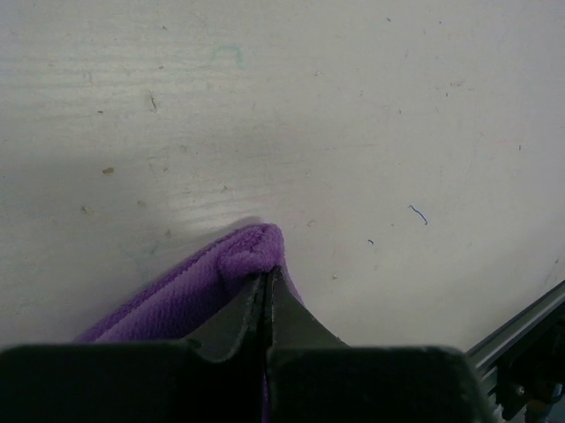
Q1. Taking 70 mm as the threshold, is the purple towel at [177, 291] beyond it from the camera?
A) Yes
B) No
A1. A

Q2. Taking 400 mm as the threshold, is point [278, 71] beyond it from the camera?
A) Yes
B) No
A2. B

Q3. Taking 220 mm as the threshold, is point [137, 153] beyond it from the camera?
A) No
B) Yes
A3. A

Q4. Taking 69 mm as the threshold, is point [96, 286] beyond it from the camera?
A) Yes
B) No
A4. A

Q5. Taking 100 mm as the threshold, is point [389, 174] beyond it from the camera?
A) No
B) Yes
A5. B

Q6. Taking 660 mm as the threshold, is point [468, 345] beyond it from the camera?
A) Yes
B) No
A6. B

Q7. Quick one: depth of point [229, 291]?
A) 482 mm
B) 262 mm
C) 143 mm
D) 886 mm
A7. C

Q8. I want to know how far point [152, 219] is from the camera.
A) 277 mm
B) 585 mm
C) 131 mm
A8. C

